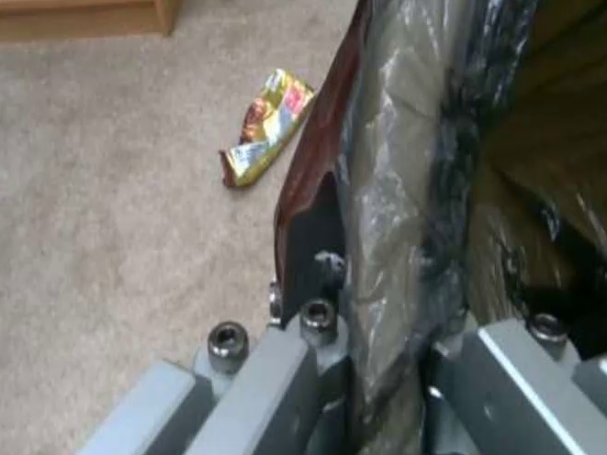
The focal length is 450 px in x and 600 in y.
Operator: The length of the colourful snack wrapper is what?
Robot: 18.2 centimetres
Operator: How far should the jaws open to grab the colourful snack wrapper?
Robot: 6.5 centimetres
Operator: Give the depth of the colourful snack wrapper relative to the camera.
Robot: 66.3 centimetres
